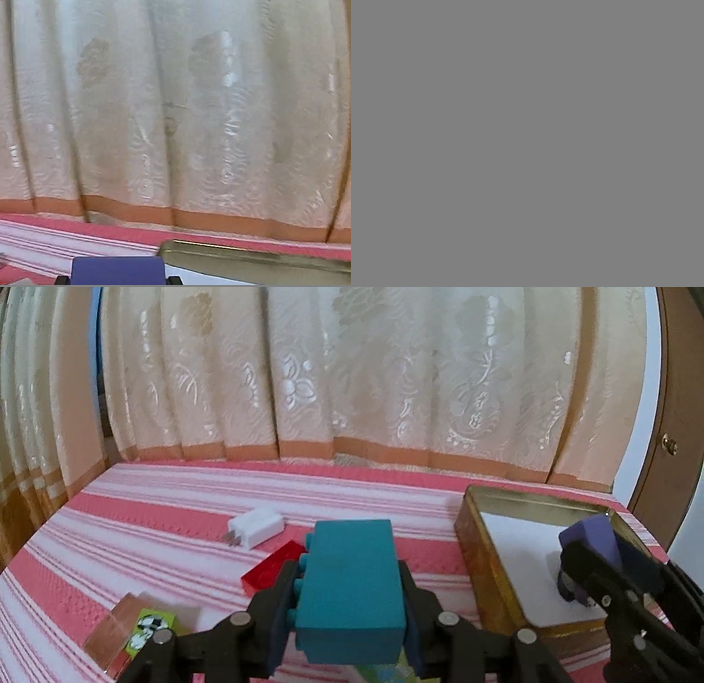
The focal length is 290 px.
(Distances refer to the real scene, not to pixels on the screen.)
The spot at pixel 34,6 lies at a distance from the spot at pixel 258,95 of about 0.359m.
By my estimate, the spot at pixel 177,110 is 0.422m from the camera.
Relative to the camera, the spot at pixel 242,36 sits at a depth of 0.379m.
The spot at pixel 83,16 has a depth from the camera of 0.424m.
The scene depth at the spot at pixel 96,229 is 0.423m.
